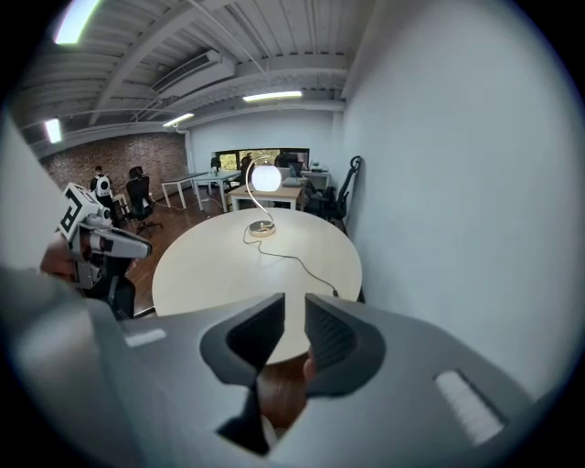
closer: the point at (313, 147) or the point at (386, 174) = The point at (386, 174).
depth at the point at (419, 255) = 0.52 m.
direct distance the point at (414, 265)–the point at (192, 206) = 4.32 m.
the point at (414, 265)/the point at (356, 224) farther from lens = The point at (356, 224).
